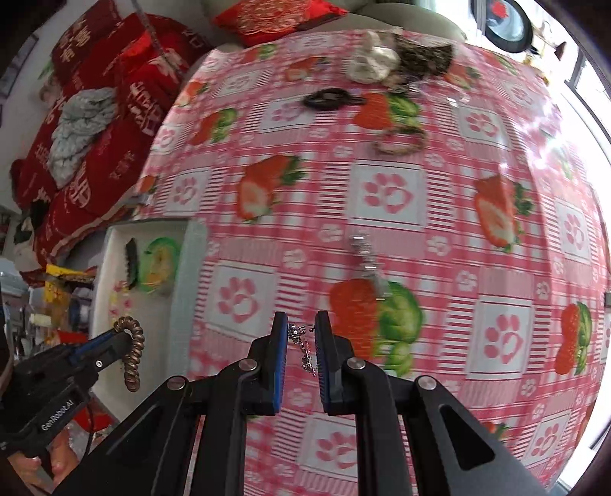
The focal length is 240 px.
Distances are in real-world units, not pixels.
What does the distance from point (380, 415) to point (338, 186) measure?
0.667ft

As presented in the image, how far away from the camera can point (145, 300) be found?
0.25 metres

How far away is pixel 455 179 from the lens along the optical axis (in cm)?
18.5

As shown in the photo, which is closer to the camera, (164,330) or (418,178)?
(418,178)

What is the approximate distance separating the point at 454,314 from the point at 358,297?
0.281 ft

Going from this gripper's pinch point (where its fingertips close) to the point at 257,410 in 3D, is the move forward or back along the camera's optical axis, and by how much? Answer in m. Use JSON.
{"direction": "back", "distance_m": 0.065}

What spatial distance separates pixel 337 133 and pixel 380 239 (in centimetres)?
13.4

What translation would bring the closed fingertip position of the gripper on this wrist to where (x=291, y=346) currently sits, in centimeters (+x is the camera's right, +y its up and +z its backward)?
(-0.8, -3.8, -6.6)

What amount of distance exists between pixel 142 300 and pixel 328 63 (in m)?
0.45

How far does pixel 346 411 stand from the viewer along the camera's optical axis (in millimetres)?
64

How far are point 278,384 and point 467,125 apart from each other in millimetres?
314

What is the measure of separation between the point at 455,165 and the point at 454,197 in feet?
0.14

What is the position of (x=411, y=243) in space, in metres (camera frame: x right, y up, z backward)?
(0.096, 0.015, -0.186)

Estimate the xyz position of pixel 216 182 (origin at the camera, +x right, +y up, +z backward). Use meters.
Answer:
(-0.104, 0.097, -0.270)

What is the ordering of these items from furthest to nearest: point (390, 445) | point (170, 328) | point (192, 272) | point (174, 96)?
point (174, 96)
point (192, 272)
point (170, 328)
point (390, 445)

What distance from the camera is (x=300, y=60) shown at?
0.30 metres

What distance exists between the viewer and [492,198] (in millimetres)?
168

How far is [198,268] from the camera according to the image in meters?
0.24

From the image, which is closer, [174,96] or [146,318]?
[146,318]

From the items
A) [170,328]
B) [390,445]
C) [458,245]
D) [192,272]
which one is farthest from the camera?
[192,272]

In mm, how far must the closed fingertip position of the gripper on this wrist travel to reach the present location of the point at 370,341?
80

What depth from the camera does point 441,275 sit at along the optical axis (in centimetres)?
17.2

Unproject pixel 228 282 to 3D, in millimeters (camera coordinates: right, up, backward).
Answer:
(-71, -22, -228)

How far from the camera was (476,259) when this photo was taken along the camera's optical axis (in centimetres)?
16.4

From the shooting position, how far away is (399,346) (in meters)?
0.17

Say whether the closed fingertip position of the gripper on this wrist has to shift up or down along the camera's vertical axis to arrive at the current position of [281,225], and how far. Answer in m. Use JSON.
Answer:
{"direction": "up", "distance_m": 0.070}
